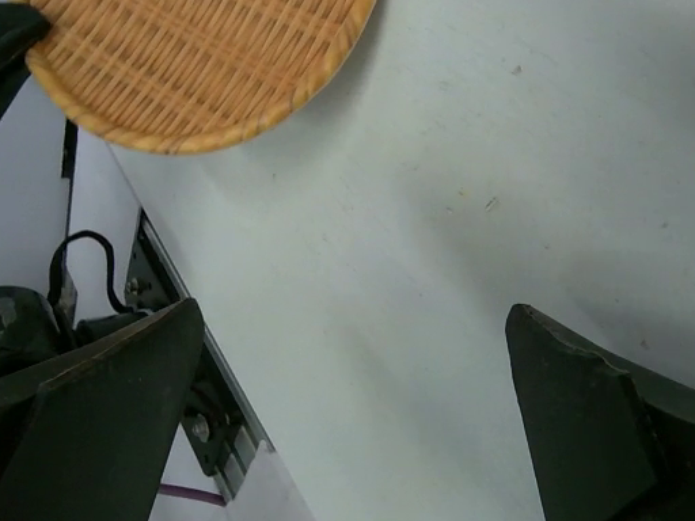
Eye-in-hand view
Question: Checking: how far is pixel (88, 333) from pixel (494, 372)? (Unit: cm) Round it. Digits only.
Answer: 29

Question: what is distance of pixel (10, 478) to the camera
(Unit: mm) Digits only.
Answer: 75

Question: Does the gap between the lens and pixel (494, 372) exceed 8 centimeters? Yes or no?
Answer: Yes

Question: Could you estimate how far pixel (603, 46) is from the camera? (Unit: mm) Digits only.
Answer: 149

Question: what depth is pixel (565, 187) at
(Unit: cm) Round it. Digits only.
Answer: 16

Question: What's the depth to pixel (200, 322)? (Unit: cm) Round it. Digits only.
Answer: 16

